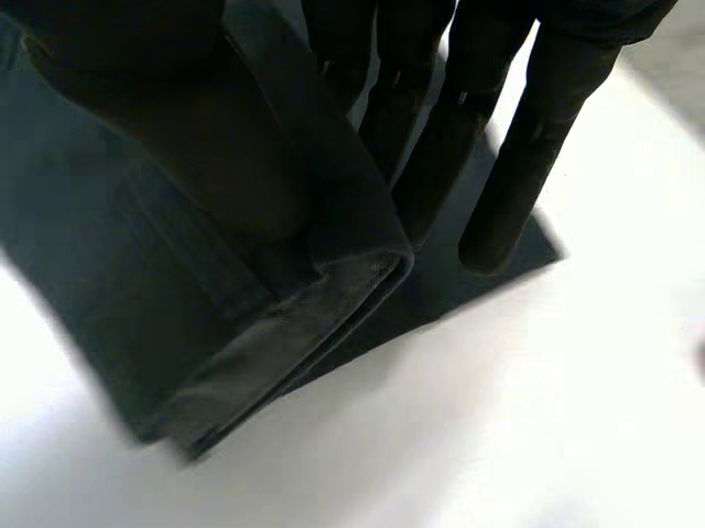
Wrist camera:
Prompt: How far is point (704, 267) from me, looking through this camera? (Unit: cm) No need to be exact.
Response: 46 centimeters.

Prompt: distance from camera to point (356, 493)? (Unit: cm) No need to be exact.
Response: 31 centimeters.

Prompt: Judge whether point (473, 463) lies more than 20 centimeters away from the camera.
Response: Yep.

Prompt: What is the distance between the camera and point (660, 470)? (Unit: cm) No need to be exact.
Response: 37 centimeters.

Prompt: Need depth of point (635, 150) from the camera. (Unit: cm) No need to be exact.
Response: 51 centimeters.

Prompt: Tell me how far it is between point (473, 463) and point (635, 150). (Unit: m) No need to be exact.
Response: 0.41 meters.

